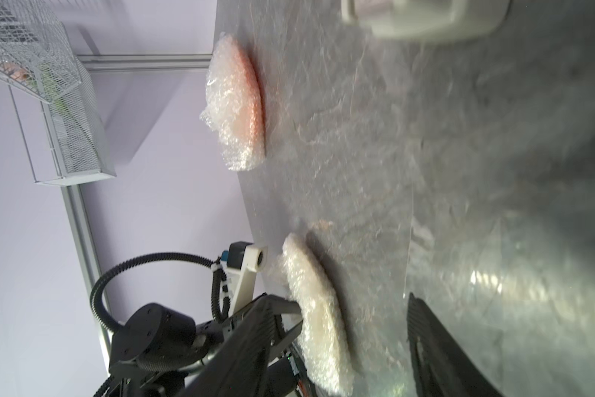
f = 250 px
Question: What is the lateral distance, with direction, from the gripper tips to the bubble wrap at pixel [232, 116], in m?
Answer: 0.143 m left

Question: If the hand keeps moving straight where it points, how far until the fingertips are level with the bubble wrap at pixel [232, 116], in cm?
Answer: around 28.0 cm

